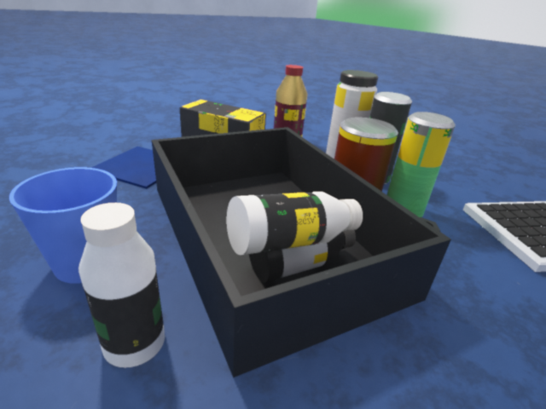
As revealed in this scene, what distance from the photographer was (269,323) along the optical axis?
0.790 ft

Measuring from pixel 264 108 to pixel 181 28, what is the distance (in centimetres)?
196.4

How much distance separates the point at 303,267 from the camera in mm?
330

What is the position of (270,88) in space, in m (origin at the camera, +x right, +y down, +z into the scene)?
(-0.007, -0.360, 1.063)

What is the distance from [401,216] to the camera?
0.336 m

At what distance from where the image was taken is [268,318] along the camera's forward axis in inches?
9.34

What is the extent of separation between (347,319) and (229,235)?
0.399ft

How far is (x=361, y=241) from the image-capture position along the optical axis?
0.400m

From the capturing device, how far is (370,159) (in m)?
0.431

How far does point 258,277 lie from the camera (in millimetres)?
339

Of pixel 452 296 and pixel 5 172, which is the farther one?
pixel 5 172

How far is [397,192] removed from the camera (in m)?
0.446

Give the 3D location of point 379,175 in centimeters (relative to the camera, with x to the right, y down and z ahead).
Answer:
(13.8, -3.8, 44.7)

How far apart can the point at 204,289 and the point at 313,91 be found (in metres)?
0.899

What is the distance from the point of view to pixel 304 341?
0.274 metres

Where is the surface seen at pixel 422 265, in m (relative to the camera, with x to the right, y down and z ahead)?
(0.130, 0.053, 0.299)

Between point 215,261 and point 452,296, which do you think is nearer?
point 215,261

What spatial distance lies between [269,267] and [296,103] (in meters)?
0.371

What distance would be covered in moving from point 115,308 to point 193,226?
0.090m

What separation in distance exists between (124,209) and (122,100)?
72.4 cm

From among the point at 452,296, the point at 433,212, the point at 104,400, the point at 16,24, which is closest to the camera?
the point at 104,400

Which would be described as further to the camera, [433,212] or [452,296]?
[433,212]

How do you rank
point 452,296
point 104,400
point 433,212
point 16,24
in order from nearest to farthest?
1. point 104,400
2. point 452,296
3. point 433,212
4. point 16,24
